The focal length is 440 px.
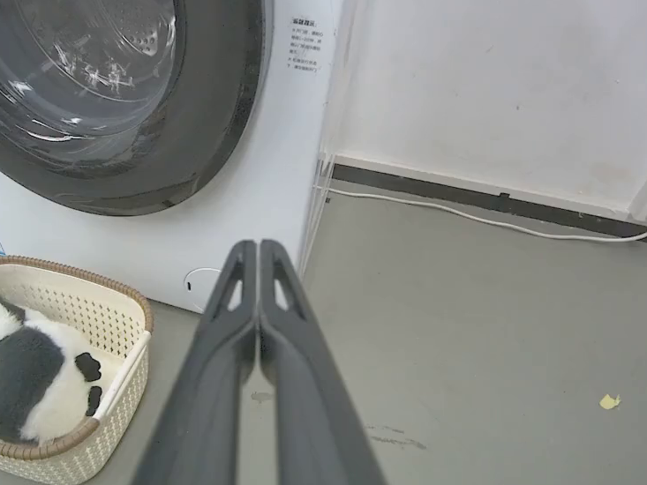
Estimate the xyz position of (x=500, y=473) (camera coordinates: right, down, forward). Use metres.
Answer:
(0.234, 0.308, 0.629)

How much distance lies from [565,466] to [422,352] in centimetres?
23.6

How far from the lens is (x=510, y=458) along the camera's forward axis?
0.646 m

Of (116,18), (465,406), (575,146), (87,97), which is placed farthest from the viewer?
(575,146)

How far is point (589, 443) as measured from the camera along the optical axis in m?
0.686

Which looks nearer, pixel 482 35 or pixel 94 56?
pixel 94 56

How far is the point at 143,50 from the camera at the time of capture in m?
0.471

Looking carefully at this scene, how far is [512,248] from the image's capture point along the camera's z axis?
3.341 ft

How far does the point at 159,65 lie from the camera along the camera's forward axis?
47.6 cm

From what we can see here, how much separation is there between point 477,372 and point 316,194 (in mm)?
403

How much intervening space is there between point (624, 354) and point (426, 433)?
41.2 centimetres

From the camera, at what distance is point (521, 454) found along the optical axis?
0.655m

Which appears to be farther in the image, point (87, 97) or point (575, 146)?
point (575, 146)

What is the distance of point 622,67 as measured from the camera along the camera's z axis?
0.883m

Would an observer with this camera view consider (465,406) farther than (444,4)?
No

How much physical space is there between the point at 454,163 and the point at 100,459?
913 millimetres

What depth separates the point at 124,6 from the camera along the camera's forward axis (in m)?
0.445

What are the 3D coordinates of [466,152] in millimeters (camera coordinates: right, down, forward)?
(315, -203, 1036)

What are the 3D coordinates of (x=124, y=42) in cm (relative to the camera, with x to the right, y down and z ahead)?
(-23.2, -23.5, 46.9)

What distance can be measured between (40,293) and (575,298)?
95.4cm

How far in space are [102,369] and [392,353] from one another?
0.454m

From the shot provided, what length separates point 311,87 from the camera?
43.1cm

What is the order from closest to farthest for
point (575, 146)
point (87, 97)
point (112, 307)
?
point (87, 97), point (112, 307), point (575, 146)
